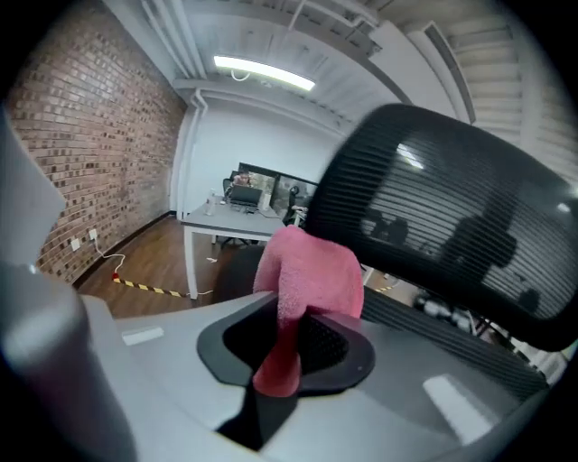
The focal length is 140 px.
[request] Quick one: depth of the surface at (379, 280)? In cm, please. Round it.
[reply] about 207 centimetres
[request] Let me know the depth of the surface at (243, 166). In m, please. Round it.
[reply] about 2.51 metres
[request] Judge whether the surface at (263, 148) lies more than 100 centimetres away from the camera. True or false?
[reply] true
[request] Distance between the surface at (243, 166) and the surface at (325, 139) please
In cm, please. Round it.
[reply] about 189 centimetres
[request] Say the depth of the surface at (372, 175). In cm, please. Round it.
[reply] about 8 centimetres
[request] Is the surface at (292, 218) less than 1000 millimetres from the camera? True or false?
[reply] false
